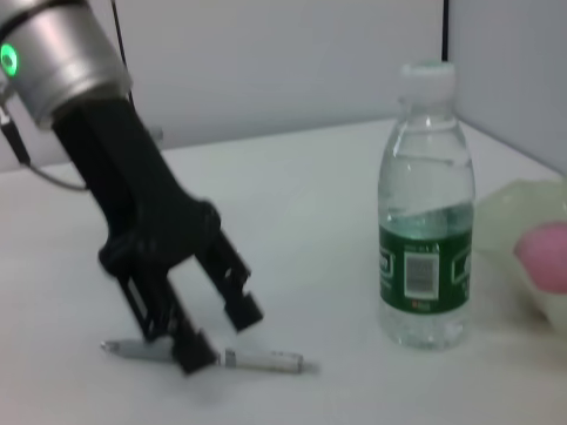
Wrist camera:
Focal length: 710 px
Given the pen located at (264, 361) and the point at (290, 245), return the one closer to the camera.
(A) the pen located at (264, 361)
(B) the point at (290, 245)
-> A
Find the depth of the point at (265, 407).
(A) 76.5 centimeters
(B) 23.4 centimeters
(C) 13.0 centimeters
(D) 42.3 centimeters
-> D
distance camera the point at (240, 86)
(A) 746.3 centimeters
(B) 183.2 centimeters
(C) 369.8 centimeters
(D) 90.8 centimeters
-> D
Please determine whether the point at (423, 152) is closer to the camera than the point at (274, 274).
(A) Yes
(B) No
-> A
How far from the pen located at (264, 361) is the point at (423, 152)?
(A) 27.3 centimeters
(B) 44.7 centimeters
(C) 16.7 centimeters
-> C
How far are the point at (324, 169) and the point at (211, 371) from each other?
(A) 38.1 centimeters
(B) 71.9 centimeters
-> A
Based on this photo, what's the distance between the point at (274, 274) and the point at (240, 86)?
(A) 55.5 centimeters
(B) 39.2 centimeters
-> B
